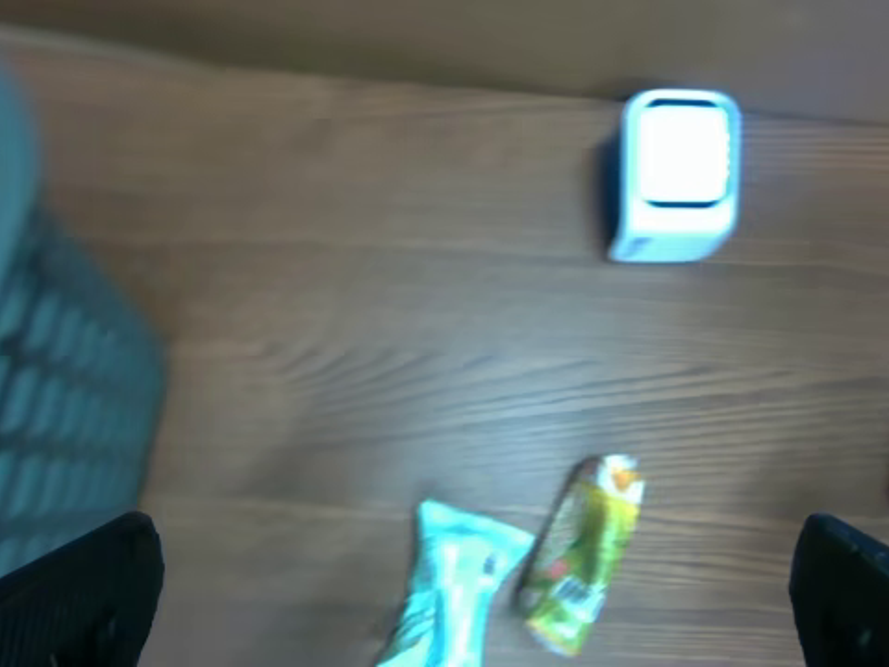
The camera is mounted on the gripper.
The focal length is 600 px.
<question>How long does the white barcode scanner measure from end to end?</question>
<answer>~5.4 inches</answer>
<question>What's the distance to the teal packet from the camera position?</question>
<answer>~17.0 inches</answer>
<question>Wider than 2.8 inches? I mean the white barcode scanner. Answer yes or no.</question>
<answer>yes</answer>
